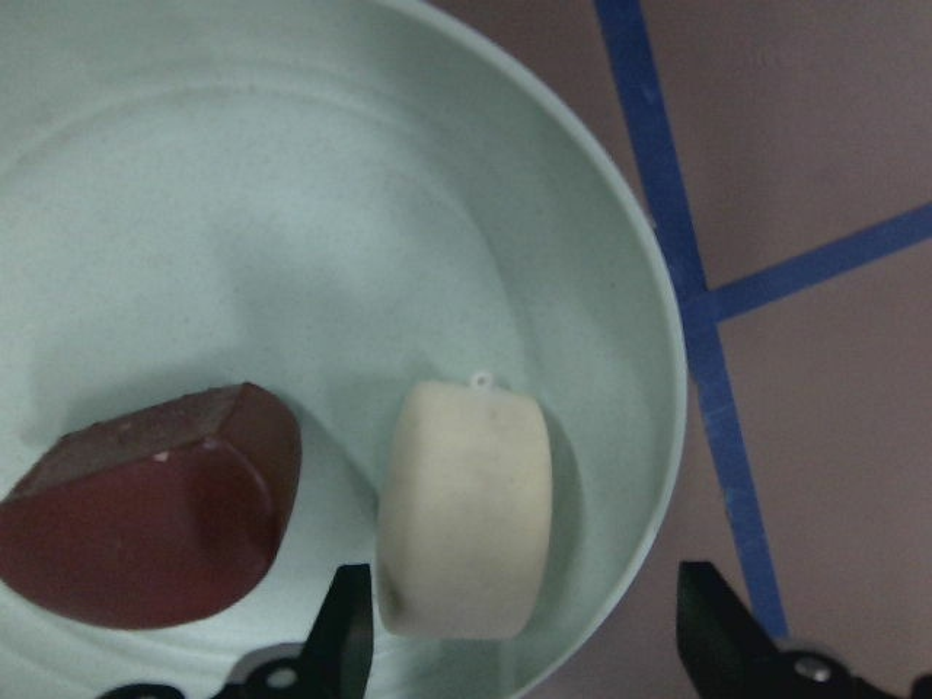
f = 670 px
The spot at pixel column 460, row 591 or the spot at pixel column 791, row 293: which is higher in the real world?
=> It's the spot at pixel column 460, row 591.
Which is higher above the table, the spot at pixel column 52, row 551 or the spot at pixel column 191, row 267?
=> It's the spot at pixel column 52, row 551.
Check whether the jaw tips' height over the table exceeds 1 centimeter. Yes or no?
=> Yes.
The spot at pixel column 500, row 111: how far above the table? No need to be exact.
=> It's 2 centimeters up.
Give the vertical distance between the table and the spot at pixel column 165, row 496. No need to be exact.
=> It's 4 centimeters up.
